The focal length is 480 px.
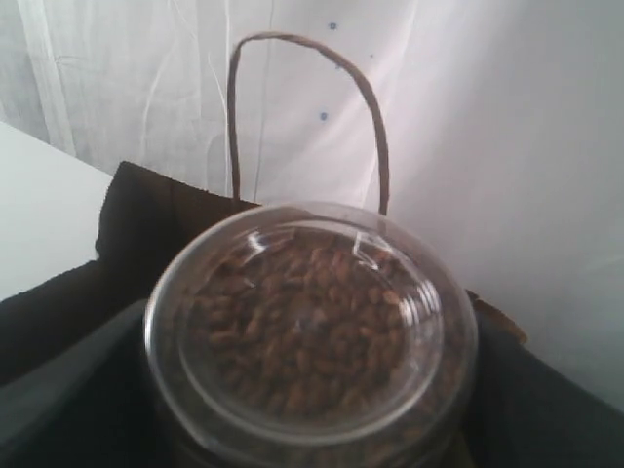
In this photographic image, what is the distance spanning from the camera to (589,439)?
0.226ft

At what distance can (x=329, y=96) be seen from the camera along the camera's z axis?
1.788 feet

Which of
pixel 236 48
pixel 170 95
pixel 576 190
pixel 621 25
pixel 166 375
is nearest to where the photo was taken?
pixel 166 375

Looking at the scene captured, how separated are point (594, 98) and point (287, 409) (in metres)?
0.417

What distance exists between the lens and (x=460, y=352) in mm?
95

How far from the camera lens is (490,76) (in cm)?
43.0

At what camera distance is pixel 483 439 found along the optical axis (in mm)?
96

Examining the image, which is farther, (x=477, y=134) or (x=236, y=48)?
(x=236, y=48)

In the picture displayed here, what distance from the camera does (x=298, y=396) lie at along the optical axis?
8.8 centimetres

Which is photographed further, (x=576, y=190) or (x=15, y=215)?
(x=15, y=215)

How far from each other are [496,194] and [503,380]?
42.6 centimetres

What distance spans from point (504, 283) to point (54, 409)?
539 mm

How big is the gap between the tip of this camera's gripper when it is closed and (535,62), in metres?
0.379

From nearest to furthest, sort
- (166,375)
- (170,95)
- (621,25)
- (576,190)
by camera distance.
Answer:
(166,375) → (621,25) → (576,190) → (170,95)

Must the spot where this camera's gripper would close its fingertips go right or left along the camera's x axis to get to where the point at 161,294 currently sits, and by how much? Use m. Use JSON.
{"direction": "left", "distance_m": 0.030}

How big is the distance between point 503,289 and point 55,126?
2.559 feet

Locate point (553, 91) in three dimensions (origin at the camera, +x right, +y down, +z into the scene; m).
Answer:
(0.206, -0.104, 0.413)

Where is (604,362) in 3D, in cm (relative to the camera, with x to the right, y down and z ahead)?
(32.7, 16.6, 54.0)

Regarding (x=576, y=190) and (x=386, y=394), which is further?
(x=576, y=190)

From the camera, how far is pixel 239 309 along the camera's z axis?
9.9cm

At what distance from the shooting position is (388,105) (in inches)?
19.65

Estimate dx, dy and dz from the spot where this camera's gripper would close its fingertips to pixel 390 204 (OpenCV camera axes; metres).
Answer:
(0.093, -0.042, 0.436)

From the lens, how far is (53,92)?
0.807m

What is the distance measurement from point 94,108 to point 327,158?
42.4cm

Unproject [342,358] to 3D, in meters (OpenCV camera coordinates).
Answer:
(0.006, 0.028, 0.094)

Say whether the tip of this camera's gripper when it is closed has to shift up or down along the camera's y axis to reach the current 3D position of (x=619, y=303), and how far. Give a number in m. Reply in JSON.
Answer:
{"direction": "down", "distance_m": 0.060}
